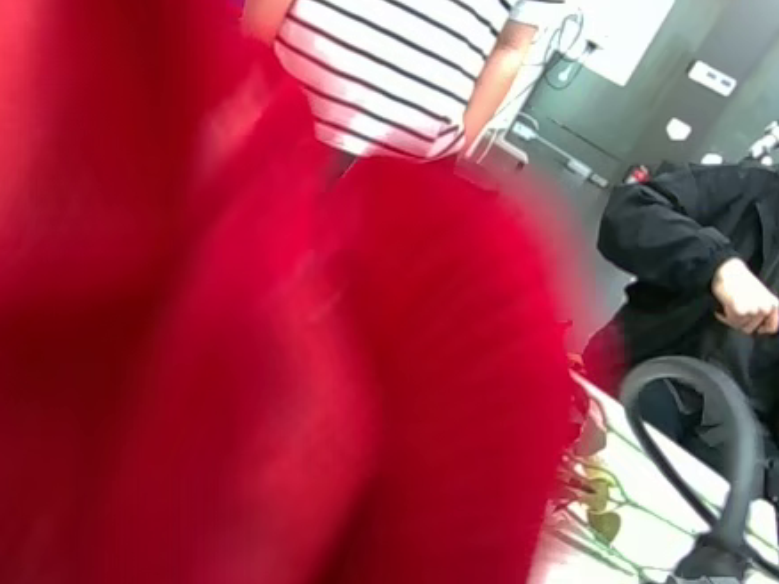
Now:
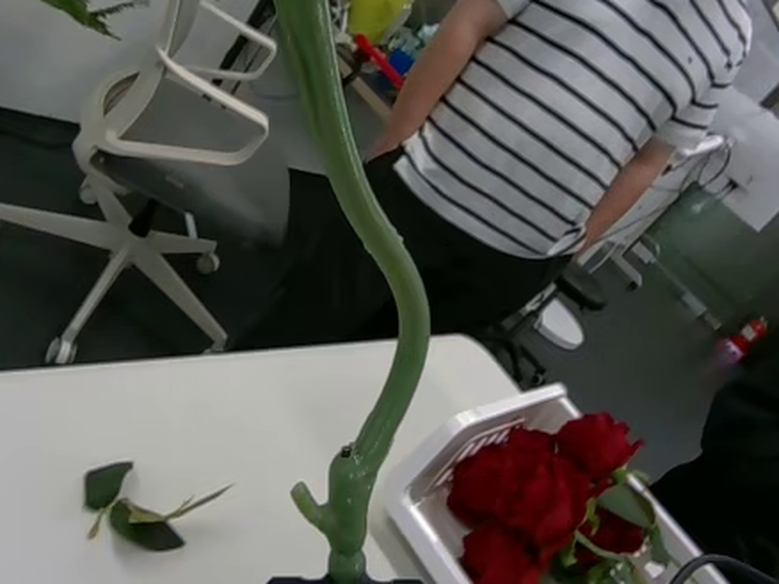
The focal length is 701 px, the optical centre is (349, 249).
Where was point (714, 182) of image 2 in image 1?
[573, 47]
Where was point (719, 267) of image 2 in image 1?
[595, 128]
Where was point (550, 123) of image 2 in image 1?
[402, 19]
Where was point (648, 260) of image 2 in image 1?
[529, 137]
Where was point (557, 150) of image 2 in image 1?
[415, 46]
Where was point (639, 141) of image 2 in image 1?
[496, 23]
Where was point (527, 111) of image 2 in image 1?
[375, 11]
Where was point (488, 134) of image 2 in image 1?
[341, 44]
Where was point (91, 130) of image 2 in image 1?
out of view
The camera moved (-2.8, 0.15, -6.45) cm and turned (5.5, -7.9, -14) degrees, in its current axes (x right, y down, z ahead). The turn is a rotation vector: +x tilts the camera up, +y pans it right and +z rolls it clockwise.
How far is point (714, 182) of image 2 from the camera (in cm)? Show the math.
In image 1: (573, 47)
Lens distortion: small
With the camera's turn undone = (573, 47) rotated by (-5.5, 7.9, 14) degrees = (715, 182)
Disparity in x = 715 - 714 = 1 px, too small to triangulate
Depth by eye ≈ 315.6 cm
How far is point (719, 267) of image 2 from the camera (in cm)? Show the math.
In image 1: (595, 128)
Lens distortion: small
With the camera's turn undone = (595, 128) rotated by (-5.5, 7.9, 14) degrees = (722, 269)
Disparity in x = 722 - 719 = 3 px, too small to triangulate
Depth by eye ≈ 474.6 cm
